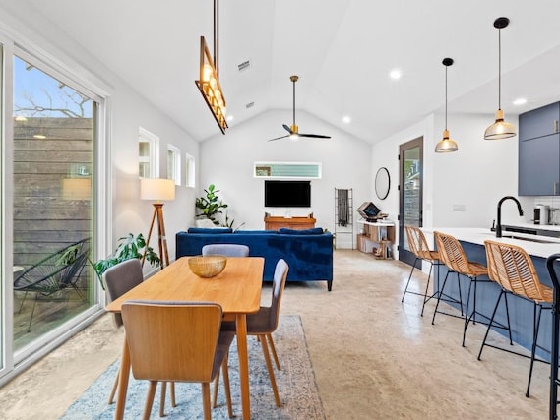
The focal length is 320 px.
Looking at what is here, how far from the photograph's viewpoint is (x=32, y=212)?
239 cm

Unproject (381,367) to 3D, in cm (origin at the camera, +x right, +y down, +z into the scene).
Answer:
(73, 114, 236)

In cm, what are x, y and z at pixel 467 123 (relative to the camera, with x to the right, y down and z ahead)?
(297, -137, 517)

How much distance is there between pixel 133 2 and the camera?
8.57 ft

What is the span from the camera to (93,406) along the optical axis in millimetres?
1840

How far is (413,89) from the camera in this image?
4.71m

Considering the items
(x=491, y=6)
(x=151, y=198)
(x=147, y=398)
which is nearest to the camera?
(x=147, y=398)

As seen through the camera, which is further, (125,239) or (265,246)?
(265,246)

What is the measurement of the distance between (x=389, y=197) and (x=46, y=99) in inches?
246

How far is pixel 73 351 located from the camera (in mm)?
2513

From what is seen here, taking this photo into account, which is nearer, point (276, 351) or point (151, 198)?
point (276, 351)

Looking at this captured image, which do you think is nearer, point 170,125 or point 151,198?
point 151,198

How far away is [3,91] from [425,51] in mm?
4107

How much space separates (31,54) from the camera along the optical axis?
2315 mm

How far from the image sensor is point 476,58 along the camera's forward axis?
3.69 metres

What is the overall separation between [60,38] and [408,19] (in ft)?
10.8

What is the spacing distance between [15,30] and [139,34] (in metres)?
1.15

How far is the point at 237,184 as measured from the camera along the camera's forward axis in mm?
7980

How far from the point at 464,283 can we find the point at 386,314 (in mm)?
879

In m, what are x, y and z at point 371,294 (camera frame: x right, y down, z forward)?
(1.17, 1.08, 4.15)

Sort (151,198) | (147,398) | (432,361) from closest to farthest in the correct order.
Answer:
(147,398)
(432,361)
(151,198)

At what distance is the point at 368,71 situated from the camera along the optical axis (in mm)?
4743

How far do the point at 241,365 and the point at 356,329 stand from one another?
1799 mm
